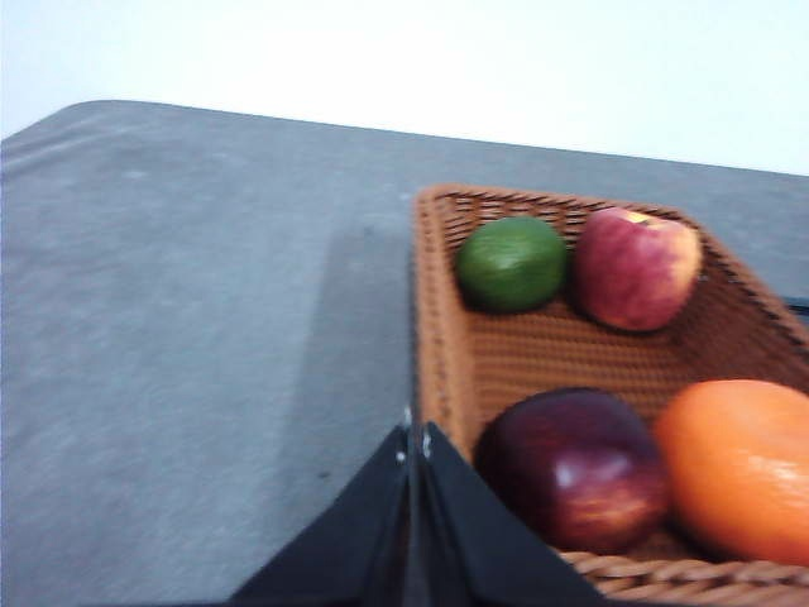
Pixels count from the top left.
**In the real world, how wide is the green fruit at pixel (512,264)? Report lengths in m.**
0.070

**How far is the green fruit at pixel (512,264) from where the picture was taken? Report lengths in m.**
0.333

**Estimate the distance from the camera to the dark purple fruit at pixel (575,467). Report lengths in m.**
0.192

